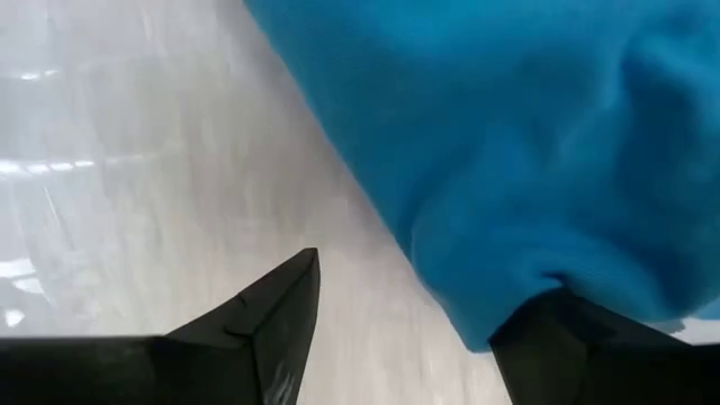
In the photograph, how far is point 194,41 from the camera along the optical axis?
4.78 inches

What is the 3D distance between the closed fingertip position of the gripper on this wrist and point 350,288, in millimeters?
37

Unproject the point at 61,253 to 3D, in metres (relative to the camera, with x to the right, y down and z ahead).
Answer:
(-0.109, 0.018, 0.131)

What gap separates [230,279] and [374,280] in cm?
5.4

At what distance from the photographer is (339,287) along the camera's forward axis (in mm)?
139

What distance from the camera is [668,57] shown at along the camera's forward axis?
0.109 m

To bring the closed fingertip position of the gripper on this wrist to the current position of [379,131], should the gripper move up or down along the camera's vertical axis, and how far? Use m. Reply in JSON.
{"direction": "up", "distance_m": 0.041}

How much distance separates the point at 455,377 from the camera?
15.0 centimetres

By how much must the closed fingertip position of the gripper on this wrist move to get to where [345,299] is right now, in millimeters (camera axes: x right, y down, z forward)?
(-17, 18, 31)

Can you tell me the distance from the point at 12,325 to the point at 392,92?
158 millimetres

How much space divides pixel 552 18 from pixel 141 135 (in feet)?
0.455

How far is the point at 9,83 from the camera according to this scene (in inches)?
4.75

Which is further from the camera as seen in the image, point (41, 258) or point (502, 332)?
point (41, 258)

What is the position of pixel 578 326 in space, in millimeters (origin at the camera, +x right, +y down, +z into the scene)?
(38, 21, 63)

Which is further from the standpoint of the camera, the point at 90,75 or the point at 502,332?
the point at 90,75

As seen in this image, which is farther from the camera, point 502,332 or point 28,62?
point 28,62

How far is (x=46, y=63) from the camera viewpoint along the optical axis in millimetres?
120

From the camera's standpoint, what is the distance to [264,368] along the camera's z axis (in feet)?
0.205

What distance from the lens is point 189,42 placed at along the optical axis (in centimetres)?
12.1

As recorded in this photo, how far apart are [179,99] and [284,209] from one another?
0.170 feet

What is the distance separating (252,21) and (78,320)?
0.415ft

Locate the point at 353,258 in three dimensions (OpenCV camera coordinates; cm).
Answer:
(-0.3, 2.0, 13.8)

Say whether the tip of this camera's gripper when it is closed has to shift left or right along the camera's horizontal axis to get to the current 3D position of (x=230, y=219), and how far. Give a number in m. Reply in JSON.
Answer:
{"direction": "left", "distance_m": 0.058}

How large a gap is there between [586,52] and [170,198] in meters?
0.145

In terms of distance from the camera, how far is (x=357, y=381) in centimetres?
14.6
